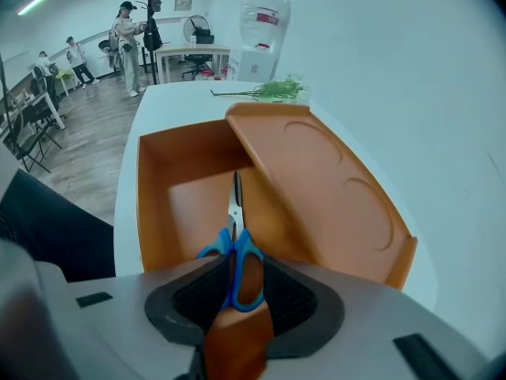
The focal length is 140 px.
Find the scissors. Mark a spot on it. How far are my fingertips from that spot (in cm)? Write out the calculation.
Where the fingertips would meet: pixel (236, 253), depth ~ 10.7 cm
Scissors: pixel (229, 241), depth ~ 12.9 cm
Ahead = object depth - fingertip depth = 12.9 - 10.7 = 2.2 cm
Right of the fingertips ~ -0.8 cm
Down from the fingertips ~ -0.1 cm
Distance = sqrt(ahead**2 + right**2 + down**2) = sqrt(2.2**2 + (-0.8)**2 + (-0.1)**2) = 2.3 cm
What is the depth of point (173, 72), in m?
2.544
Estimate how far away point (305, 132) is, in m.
0.163
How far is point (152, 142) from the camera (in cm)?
13.6
